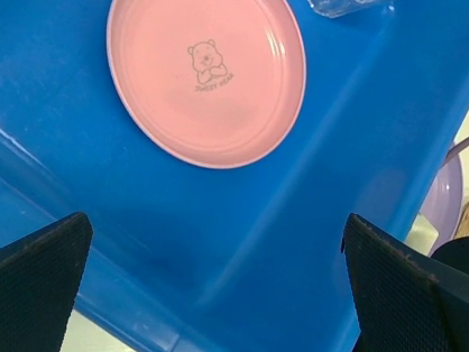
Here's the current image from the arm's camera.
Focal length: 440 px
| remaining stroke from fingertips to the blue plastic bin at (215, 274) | 0.101 metres |
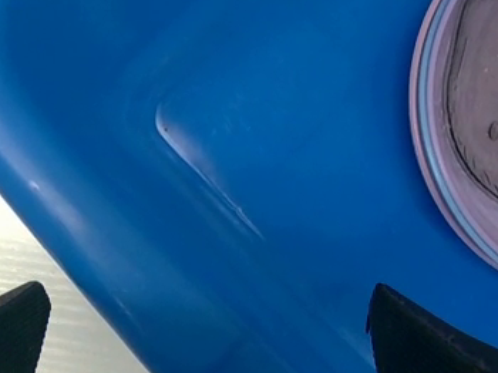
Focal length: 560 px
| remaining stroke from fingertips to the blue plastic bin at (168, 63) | 0.161 metres |
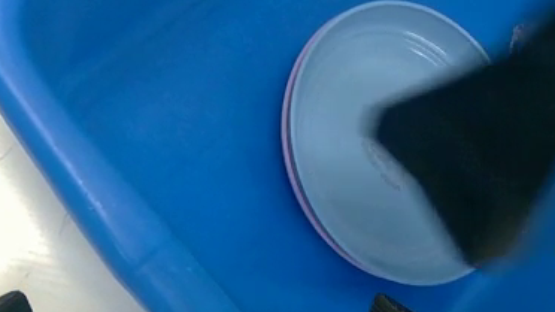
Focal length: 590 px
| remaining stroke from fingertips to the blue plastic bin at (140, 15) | 0.263 metres |
